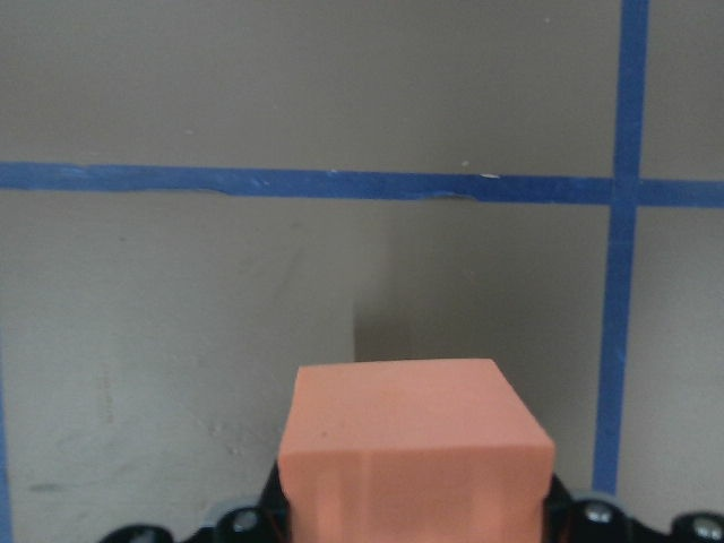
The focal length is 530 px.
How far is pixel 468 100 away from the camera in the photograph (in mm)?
186

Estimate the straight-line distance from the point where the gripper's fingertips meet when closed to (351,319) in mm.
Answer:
57

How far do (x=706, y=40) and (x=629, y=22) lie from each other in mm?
29

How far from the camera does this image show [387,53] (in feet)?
0.60

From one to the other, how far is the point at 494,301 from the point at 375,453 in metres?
0.10

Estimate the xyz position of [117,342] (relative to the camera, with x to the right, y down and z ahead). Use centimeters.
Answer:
(-9.2, 2.6, 19.6)

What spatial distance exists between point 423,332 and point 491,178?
0.203 ft

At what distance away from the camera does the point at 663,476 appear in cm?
20.7

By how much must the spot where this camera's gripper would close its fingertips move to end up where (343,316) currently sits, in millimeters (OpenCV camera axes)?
(-20, -42, 36)

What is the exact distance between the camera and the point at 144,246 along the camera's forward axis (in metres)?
0.19

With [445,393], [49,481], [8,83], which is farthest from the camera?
[49,481]

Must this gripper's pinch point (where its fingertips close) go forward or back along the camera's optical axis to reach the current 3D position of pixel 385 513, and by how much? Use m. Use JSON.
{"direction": "back", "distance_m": 0.042}

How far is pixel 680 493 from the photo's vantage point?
0.21 meters

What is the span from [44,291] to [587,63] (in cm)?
21.3

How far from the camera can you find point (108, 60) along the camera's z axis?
182 millimetres

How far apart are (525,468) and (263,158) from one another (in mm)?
132

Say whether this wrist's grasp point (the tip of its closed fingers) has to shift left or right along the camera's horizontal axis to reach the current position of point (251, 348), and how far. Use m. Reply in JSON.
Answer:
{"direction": "left", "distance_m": 0.054}

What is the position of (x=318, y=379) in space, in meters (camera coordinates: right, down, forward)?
(-0.013, 0.031, 0.155)

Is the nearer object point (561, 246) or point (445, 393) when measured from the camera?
point (445, 393)

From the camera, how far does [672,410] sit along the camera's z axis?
8.01 inches

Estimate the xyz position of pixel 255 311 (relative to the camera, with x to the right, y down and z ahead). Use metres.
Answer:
(-0.040, 0.014, 0.195)

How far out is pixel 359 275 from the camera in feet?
0.64

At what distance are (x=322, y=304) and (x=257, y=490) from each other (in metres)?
0.08

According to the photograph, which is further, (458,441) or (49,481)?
(49,481)

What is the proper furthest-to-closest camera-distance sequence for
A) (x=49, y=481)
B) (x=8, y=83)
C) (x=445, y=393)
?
(x=49, y=481)
(x=8, y=83)
(x=445, y=393)

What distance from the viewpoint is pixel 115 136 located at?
0.19m

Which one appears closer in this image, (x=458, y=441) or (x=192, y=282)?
(x=458, y=441)
